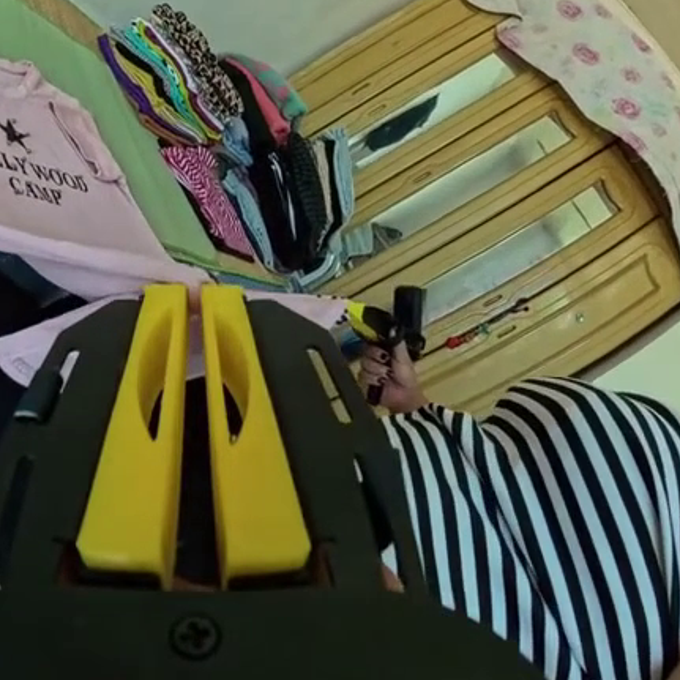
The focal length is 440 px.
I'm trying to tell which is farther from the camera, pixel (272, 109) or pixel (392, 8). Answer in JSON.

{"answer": "pixel (392, 8)"}

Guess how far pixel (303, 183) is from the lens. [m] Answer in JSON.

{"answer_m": 2.44}

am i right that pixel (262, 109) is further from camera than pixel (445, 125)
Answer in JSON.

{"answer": false}

